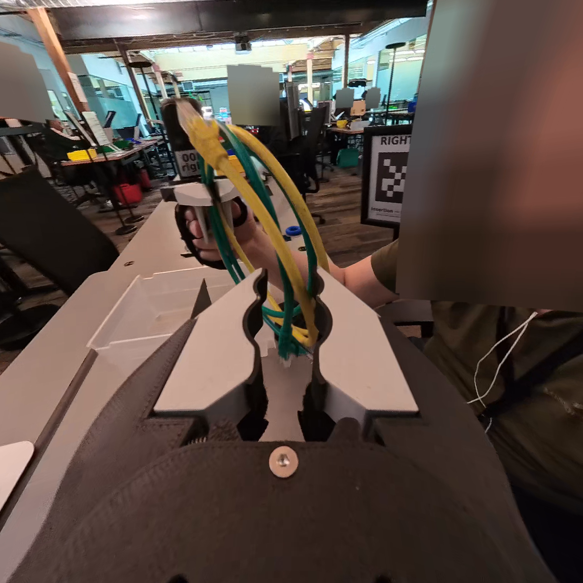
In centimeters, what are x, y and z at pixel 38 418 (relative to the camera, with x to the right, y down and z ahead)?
(-41.6, 20.9, 40.2)

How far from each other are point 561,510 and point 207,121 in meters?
0.632

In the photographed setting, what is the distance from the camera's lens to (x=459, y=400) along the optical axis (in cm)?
6.5

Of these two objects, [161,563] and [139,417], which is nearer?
[161,563]

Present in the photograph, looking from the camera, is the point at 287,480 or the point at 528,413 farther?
the point at 528,413

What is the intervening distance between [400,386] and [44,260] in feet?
3.654

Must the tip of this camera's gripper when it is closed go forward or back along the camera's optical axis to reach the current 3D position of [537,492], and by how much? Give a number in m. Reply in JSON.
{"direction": "forward", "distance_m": 0.195}

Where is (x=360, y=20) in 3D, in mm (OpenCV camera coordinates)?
(1391, -5434, 4905)

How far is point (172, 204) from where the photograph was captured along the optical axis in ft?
4.804

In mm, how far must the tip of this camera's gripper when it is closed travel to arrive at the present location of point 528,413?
383

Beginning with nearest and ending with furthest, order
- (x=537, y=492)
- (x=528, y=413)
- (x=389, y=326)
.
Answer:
(x=389, y=326) < (x=528, y=413) < (x=537, y=492)

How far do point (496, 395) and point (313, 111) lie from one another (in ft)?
8.171

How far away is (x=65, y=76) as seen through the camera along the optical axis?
4.438 m

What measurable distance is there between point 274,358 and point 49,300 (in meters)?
2.461

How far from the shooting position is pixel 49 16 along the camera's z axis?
421.9cm

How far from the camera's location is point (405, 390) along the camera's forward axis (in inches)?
2.67

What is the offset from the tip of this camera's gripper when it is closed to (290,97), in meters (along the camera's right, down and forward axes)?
(-0.006, -1.240, 1.433)

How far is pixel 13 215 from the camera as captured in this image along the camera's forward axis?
0.779m

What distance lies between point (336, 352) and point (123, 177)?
17.521 feet

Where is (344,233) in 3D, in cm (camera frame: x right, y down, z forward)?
(54.7, -59.4, 251.0)

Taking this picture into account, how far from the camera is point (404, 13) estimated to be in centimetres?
491.1

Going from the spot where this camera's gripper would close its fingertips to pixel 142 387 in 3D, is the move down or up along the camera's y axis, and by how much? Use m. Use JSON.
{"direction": "down", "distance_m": 0.041}

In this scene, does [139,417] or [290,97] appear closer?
[139,417]

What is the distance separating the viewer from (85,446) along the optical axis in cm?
5.7

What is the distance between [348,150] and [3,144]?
510.4cm

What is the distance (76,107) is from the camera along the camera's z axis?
15.423 ft

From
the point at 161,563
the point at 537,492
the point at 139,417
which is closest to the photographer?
the point at 161,563
